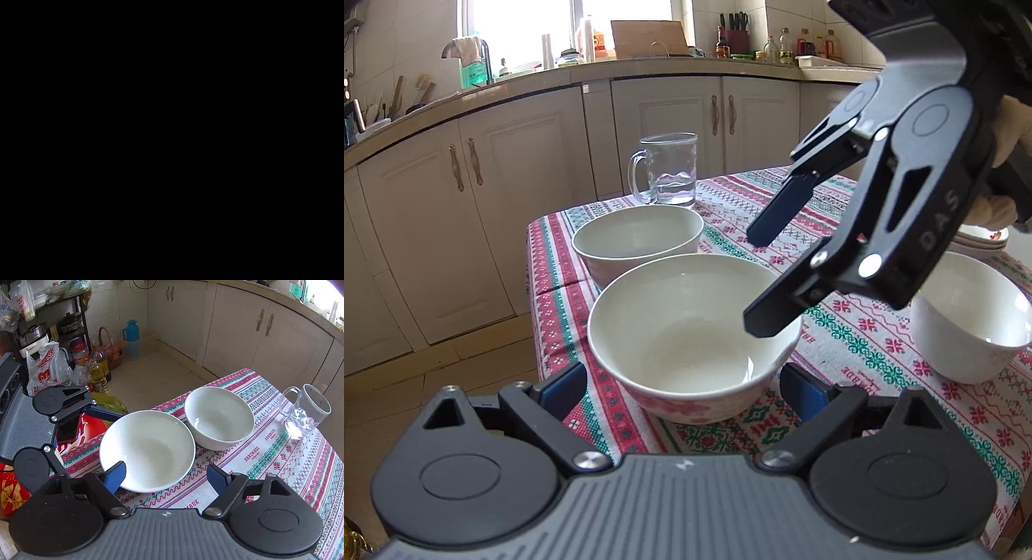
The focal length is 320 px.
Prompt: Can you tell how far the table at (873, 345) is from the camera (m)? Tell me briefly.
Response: Maybe 0.201m.

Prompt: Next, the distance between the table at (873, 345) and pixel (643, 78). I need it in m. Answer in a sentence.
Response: I get 0.963m.

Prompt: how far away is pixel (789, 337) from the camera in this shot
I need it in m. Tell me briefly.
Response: 0.151m from the camera.

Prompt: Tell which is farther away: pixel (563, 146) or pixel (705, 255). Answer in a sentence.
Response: I'd go with pixel (563, 146).

